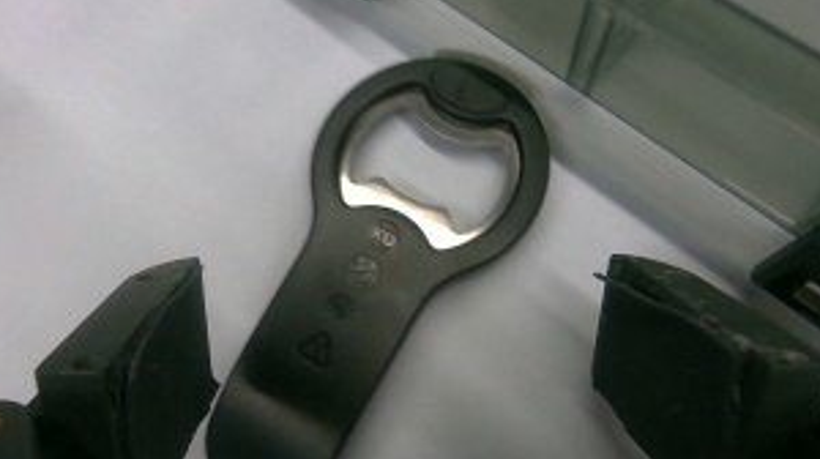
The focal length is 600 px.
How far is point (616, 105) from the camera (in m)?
0.12
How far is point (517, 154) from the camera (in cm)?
11.6
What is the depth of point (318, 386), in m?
0.11
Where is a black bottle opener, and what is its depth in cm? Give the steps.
Pixel: (386, 249)
Endpoints: (208, 450), (499, 81)
Apparent size = sqrt((499 - 208)^2 + (450 - 81)^2) = 470 px
Real size: about 9.2 cm
Distance = focal length * real size / apparent size = 600 * 9.2 / 470 = 11.7 cm
